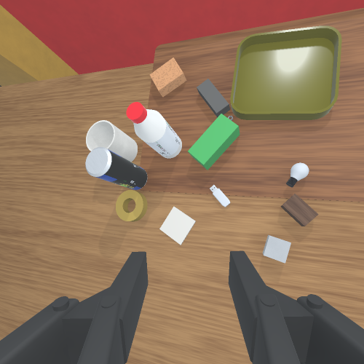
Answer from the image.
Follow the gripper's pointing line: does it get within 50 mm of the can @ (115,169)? No
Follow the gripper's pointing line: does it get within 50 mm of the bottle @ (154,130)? No
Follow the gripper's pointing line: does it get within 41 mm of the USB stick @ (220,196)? No
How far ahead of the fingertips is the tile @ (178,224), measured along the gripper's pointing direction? 30.7 cm
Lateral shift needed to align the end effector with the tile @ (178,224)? Left by 2.0 cm
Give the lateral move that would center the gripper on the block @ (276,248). Right by 14.6 cm
